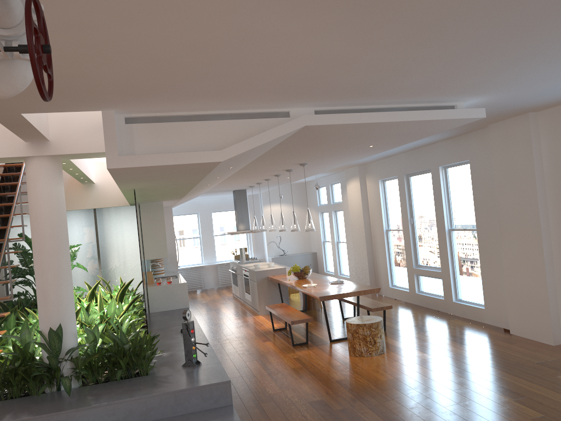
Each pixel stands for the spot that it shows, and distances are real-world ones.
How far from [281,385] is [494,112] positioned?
3.79 m

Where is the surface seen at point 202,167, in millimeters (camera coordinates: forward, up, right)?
(4169, 369, -665)

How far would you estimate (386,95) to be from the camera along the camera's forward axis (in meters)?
4.07

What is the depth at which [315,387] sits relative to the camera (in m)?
4.99

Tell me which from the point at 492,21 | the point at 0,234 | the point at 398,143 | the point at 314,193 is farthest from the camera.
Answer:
the point at 314,193

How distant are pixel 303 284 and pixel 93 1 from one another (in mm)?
6116

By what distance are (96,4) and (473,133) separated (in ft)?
19.4

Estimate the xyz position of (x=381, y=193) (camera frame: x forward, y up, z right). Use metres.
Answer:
(9.62, 0.33, 2.00)

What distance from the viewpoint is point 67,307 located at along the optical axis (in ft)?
15.2

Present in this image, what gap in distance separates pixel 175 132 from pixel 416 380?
133 inches

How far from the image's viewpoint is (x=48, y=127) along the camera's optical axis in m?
4.58

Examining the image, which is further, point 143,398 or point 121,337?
point 121,337

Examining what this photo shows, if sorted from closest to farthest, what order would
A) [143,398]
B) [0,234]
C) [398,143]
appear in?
[143,398], [398,143], [0,234]

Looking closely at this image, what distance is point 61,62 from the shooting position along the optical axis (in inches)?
102

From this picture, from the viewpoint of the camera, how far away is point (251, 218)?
14.0 metres

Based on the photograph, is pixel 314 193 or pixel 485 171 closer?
pixel 485 171

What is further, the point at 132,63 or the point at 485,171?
the point at 485,171

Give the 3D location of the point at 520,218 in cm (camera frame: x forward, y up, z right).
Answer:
(591, -10, 292)

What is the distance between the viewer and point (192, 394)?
425 centimetres

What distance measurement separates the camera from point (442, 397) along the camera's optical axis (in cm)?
442

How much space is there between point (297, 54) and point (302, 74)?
417 mm

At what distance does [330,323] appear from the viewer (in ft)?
25.7

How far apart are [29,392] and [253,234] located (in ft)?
31.7
